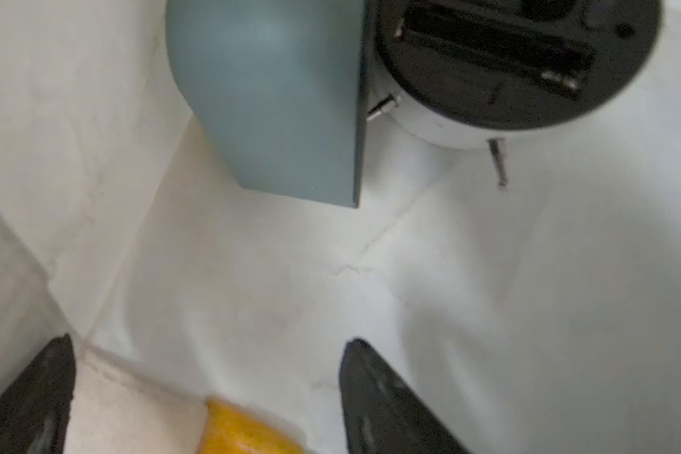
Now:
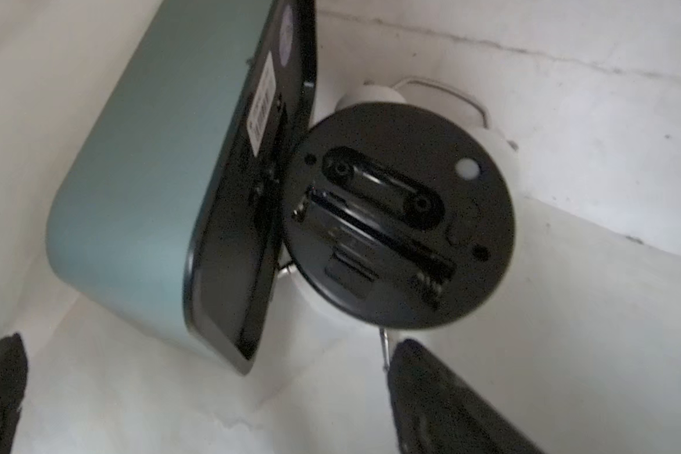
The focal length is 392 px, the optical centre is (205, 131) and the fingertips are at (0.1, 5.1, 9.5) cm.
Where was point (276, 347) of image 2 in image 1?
[374, 192]
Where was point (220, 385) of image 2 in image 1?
[321, 236]
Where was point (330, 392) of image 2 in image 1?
[436, 227]
